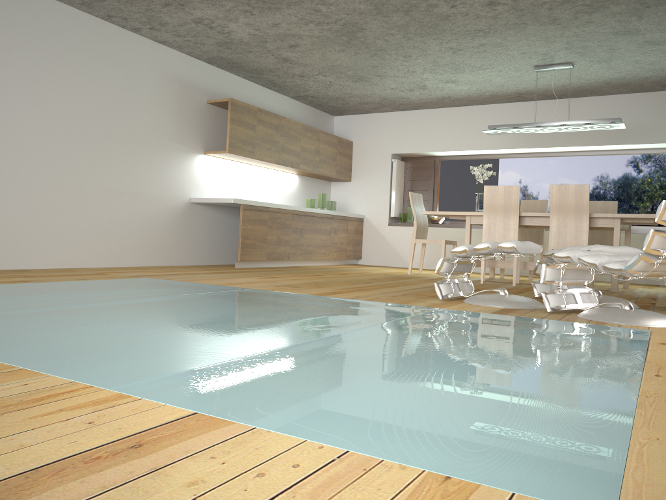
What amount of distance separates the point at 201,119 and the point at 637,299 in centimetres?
503

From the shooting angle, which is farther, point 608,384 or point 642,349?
point 642,349

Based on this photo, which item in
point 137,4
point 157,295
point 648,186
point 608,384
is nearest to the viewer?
point 608,384

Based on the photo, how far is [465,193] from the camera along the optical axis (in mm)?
8957

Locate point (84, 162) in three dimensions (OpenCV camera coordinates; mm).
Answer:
(-2404, -678, 5571)

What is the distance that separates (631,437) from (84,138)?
5.46 m

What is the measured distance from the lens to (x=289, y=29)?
5734mm

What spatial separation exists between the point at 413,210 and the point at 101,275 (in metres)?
3.76

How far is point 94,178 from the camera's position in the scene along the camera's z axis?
5.68 metres

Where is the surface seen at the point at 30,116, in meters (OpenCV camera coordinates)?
(-2.67, -1.02, 5.08)

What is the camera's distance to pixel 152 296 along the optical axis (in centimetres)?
343

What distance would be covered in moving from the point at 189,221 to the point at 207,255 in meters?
0.53

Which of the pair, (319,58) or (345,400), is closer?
(345,400)

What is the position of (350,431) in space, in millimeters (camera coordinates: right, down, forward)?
(36, 405, 1173)

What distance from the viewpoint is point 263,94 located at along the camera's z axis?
7.99 metres

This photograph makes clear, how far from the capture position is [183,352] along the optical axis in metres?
1.87

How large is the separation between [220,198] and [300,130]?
204 cm

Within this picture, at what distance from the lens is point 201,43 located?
627 cm

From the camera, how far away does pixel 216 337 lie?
2.17 m

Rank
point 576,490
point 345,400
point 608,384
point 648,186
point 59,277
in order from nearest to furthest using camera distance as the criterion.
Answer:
point 576,490 < point 345,400 < point 608,384 < point 59,277 < point 648,186

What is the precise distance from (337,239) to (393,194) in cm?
123

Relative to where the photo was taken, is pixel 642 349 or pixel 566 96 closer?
pixel 642 349

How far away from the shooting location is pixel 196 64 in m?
6.84
